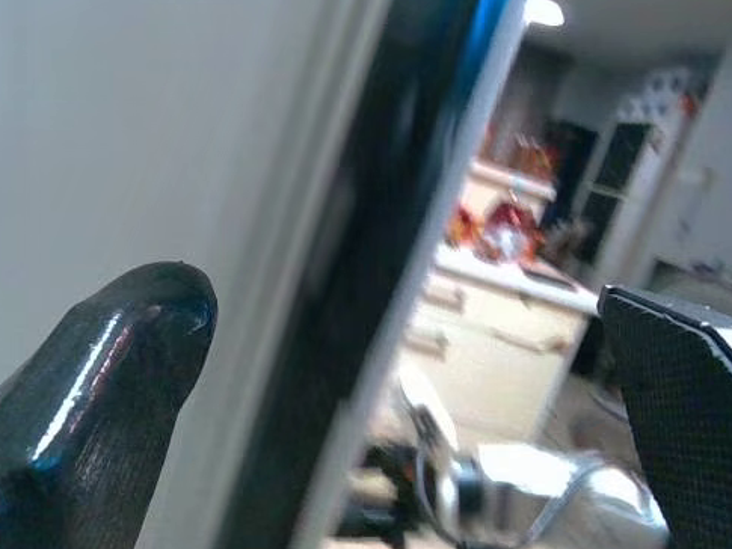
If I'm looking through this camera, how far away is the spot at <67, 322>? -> Roughly 3 inches
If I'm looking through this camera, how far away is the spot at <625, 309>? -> Roughly 4 inches
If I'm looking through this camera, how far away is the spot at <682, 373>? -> Roughly 3 inches
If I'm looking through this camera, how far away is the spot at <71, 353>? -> Roughly 3 inches
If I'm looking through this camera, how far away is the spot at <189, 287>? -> Roughly 3 inches
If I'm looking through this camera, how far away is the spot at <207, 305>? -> Roughly 4 inches
